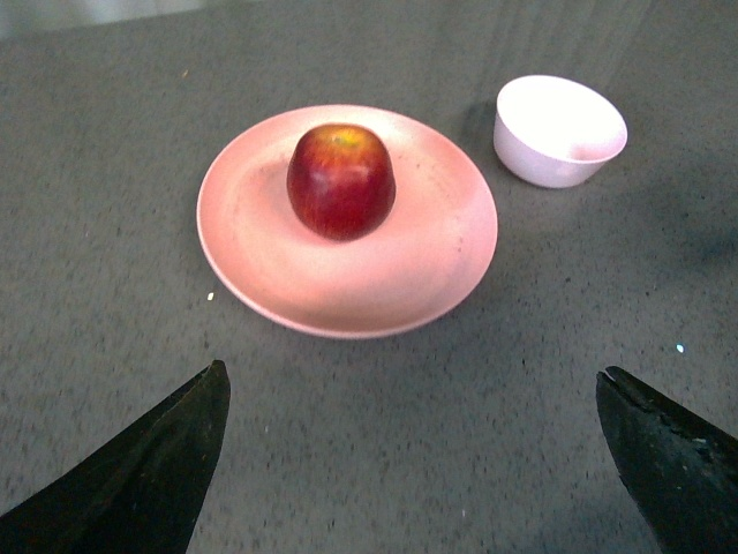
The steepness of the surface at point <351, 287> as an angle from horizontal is 2 degrees.
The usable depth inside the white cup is 4 cm.
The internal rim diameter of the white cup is 11 cm.
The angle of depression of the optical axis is 55 degrees.
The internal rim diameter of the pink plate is 21 cm.
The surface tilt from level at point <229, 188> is 47 degrees.
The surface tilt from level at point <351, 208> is 69 degrees.
